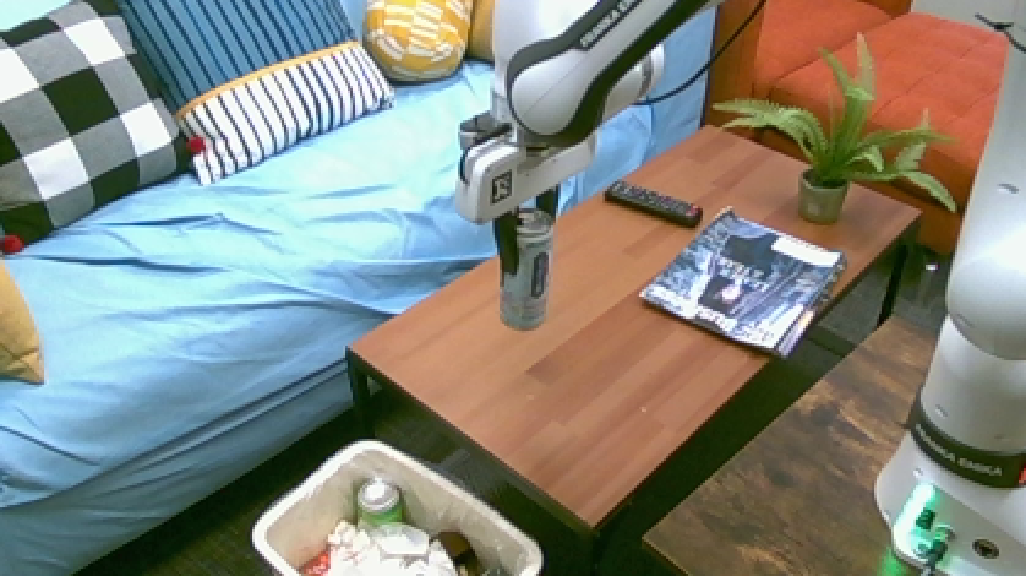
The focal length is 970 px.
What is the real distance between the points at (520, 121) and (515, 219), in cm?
20.8
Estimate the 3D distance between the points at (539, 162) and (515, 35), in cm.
15.7
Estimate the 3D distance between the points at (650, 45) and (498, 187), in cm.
27.4
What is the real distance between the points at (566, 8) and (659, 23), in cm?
17.0
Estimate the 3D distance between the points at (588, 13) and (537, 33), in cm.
13.6
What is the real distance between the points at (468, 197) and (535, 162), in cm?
9.0
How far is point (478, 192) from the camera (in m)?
1.000
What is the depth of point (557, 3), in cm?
93.7
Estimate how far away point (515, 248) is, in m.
1.098
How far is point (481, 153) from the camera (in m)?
0.998
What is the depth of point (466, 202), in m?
1.015
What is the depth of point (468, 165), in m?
0.992
